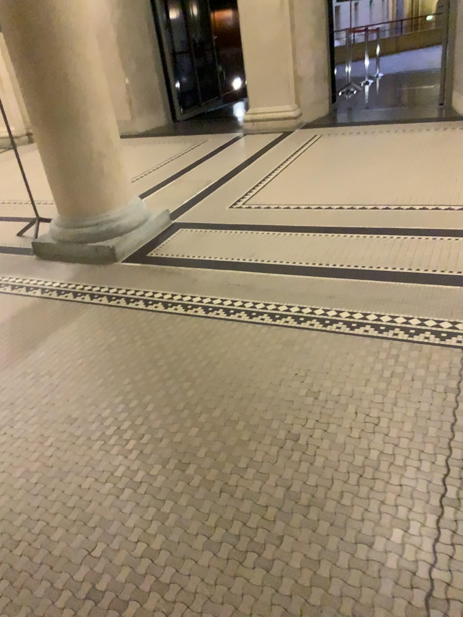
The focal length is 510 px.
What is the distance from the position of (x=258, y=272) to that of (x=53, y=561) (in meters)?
1.86

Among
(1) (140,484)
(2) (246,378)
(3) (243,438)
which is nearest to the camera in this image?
(1) (140,484)

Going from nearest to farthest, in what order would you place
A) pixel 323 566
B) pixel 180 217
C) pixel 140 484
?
pixel 323 566 → pixel 140 484 → pixel 180 217

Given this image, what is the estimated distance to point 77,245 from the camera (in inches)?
138

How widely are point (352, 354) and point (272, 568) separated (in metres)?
1.00

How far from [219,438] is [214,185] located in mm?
3075

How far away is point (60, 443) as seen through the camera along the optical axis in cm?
191

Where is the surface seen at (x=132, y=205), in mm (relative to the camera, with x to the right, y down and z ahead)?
(-693, -687, 3646)

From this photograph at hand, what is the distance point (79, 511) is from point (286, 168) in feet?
12.3

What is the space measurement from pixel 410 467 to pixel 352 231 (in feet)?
6.37

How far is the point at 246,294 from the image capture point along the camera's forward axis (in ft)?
9.01

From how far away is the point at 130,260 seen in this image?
3.37m

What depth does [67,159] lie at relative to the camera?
3.30 m

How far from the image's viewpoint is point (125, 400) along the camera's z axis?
208 cm

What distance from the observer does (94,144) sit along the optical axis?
3.25 m

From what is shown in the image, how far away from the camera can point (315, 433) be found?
1.77m

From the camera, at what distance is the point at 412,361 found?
2041mm

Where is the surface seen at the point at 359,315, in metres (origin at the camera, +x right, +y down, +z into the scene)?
(0.60, 0.07, 2.41)

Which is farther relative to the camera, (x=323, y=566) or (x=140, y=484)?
(x=140, y=484)

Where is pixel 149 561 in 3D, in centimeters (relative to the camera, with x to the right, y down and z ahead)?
(-23, 72, 143)

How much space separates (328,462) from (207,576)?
20.3 inches

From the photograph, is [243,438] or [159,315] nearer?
[243,438]
